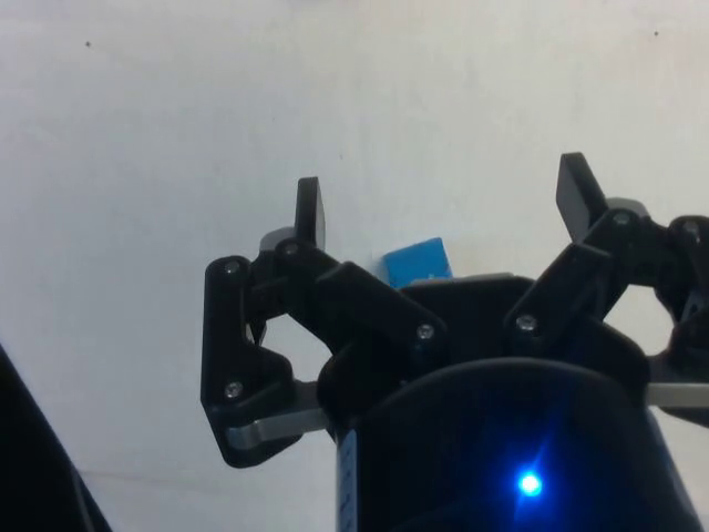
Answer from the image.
Measured from the camera, pixel [656, 315] is 0.640m away.
The straight-line distance between pixel [171, 38] and pixel [92, 57] is 0.055m.
A string stretched from pixel [516, 47] to pixel [384, 28] would measure 0.093m.
